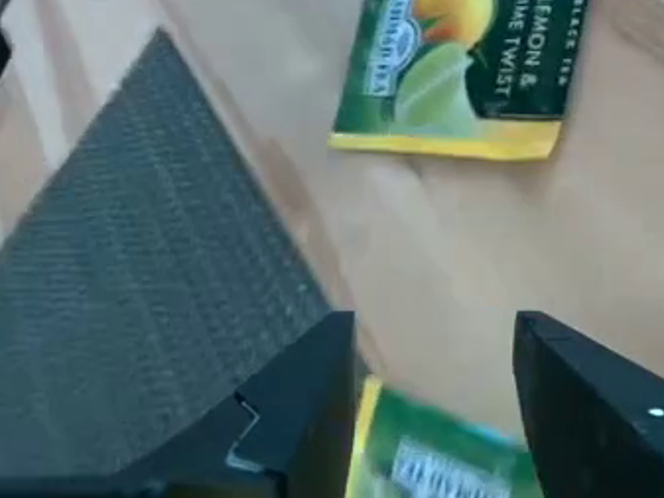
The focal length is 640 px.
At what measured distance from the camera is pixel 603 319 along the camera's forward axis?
14.5cm

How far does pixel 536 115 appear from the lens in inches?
6.41

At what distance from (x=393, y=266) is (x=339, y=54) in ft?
0.26

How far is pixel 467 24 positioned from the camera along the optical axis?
7.17 inches

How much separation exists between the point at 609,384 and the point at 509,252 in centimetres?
9.0

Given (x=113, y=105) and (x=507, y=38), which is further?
(x=113, y=105)

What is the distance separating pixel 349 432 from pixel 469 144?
103 millimetres

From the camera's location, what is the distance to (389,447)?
0.17m

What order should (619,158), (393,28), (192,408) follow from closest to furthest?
(619,158) → (393,28) → (192,408)

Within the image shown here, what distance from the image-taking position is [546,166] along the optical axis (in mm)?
161

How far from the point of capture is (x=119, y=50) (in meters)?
0.30

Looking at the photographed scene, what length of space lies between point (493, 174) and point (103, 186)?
18.2 cm

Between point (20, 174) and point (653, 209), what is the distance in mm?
301

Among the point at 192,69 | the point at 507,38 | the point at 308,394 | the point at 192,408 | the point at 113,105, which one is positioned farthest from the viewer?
the point at 113,105

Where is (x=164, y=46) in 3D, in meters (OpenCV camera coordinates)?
(-0.071, -0.086, 0.278)

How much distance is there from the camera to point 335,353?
0.09 m

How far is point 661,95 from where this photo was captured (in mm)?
146

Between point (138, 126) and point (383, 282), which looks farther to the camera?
point (138, 126)

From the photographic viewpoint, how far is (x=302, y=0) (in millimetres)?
231

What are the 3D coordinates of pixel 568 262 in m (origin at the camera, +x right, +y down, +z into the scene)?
(0.058, 0.003, 0.153)

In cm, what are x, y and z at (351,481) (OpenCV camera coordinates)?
(0.6, 6.2, 17.3)

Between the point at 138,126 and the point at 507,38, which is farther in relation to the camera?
the point at 138,126

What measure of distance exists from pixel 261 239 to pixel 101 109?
0.13 m
